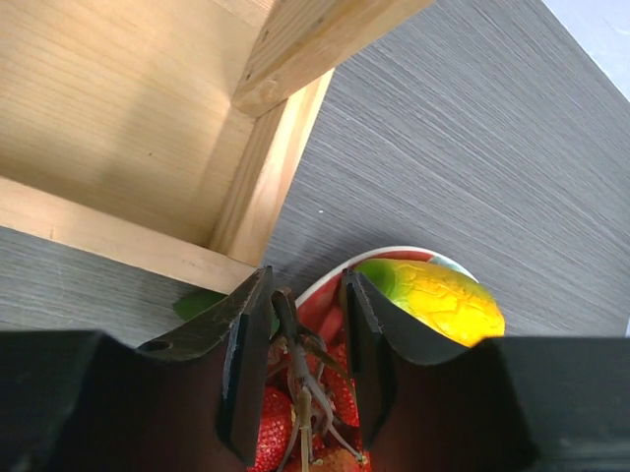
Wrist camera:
Can you tell how far the orange-green mango @ x=433, y=300 is from the camera, in centimeters?
20.1 cm
How far away does pixel x=48, y=118 sit from the point where this was shot, in centimeters?
17.3 cm
Distance from camera: which is greater, pixel x=489, y=118 or pixel x=369, y=47?
Pixel x=489, y=118
Where along the depth axis is pixel x=354, y=105, counting from the camera, in centimeters?
25.4 cm
Looking at this photo, is pixel x=360, y=257 or pixel x=45, y=64 farther from where the picture was taken?
Pixel x=360, y=257
